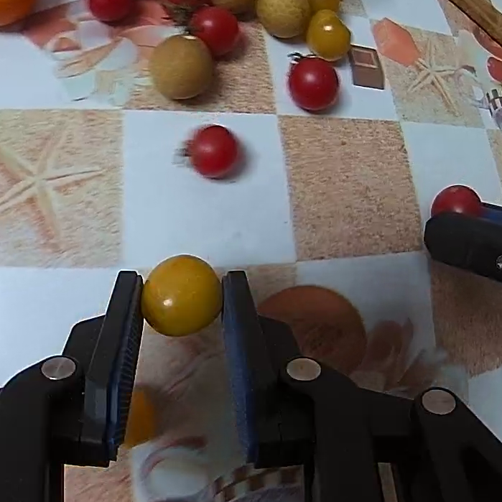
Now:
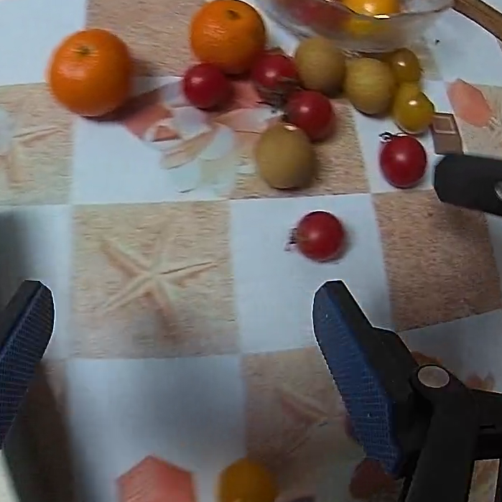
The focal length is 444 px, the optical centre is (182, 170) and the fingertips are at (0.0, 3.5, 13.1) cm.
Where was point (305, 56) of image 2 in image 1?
out of view
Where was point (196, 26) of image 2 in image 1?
out of view
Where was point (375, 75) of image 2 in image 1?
out of view
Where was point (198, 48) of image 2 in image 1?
out of view
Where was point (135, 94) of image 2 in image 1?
[42, 8]
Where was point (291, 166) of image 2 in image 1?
[188, 76]
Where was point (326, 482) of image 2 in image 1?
[218, 422]
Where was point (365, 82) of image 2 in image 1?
[276, 3]
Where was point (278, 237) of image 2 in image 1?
[170, 149]
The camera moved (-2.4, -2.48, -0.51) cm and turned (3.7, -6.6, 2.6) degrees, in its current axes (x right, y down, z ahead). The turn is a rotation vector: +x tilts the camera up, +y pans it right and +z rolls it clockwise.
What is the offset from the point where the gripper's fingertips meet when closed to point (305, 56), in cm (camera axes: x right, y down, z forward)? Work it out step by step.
Match in image 1: out of view, so can't triangulate
Depth ≈ 19.5 cm
Right of the camera ≈ 5.7 cm
Down from the camera ≈ -5.3 cm
From the fingertips = (right, down, depth) − fingertips = (5.7, -5.3, 19.5) − (0.0, 3.5, 13.1) = (5.7, -8.8, 6.4) cm
Between the fingers? no
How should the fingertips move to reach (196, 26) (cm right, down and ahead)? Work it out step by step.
Match in image 1: out of view, so can't triangulate
Depth ≈ 19.6 cm
Right of the camera ≈ 0.6 cm
Down from the camera ≈ -6.6 cm
From the fingertips = (right, down, depth) − fingertips = (0.6, -6.6, 19.6) − (0.0, 3.5, 13.1) = (0.6, -10.1, 6.5) cm
Between the fingers? no
